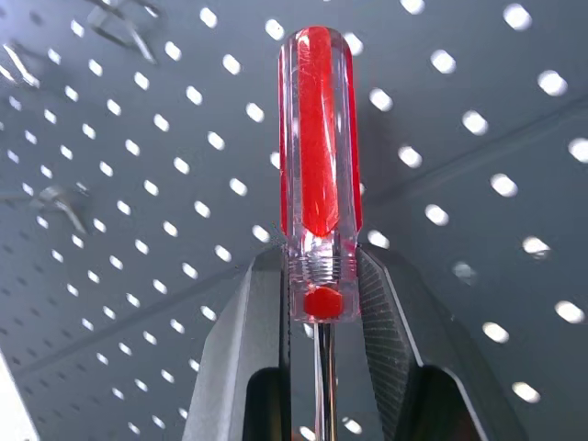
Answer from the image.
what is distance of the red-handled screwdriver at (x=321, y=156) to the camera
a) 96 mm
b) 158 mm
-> a
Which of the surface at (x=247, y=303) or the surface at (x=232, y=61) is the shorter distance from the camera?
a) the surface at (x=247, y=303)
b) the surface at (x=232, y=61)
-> a
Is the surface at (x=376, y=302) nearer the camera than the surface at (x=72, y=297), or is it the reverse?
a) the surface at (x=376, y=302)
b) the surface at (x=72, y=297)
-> a
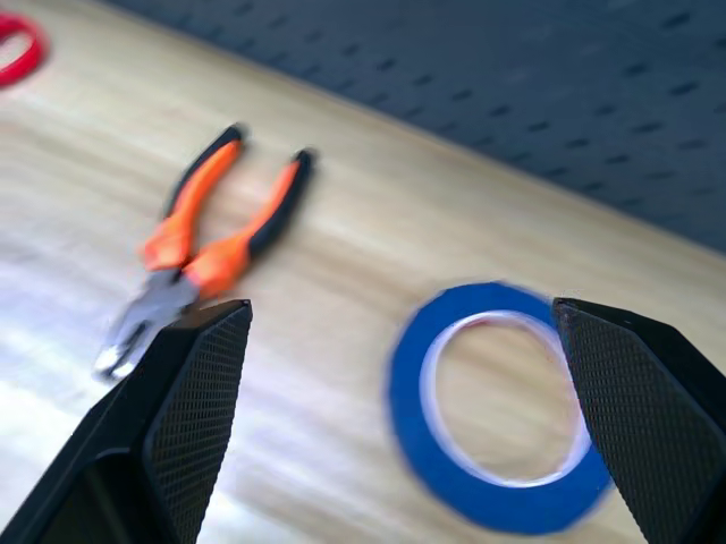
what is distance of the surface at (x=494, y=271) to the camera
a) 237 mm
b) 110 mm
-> a
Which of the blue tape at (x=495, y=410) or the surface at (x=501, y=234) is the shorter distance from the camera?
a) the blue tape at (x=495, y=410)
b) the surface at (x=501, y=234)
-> a
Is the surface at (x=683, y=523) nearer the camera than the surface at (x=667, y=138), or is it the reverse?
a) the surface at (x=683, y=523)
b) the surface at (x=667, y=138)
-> a
